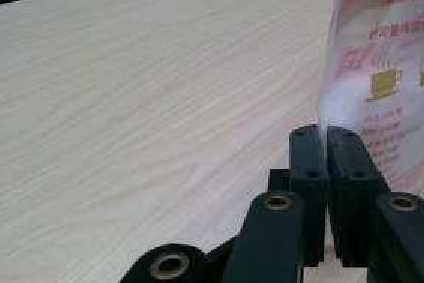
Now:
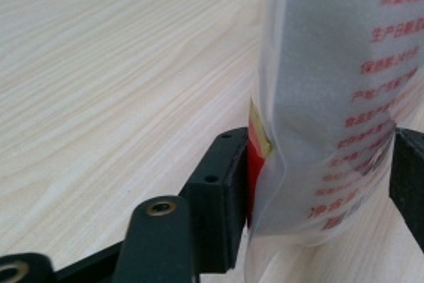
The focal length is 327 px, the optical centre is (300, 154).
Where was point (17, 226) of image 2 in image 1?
[175, 196]
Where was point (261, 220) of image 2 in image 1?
hidden
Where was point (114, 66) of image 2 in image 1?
[241, 84]
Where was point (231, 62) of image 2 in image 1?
hidden
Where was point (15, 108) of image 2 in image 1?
[173, 109]
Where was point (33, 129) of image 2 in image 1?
[184, 126]
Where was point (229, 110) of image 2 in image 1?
hidden
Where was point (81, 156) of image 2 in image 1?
[216, 152]
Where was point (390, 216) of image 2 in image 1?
out of view
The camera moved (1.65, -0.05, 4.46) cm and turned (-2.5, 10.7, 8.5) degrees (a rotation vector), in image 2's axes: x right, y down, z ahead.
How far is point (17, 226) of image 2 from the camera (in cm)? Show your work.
In image 1: (175, 196)
Lens distortion: small
With the camera's turn undone = (175, 196) rotated by (2.5, -10.7, -8.5) degrees = (108, 209)
Shift in x = 108 - 17 = 91 px
Pixels from centre = 108 - 300 = -192 px
Depth = (focal length * move right - pixels from centre * move ahead) / shift = (327 * 1.65 - (-192) * 4.46) / 91 = (539.55 - (-856.32)) / 91 = 1395.87 / 91 = 15.3 cm
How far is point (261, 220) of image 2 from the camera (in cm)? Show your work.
In image 1: hidden, so can't triangulate
Estimated depth ≈ 9.6 cm
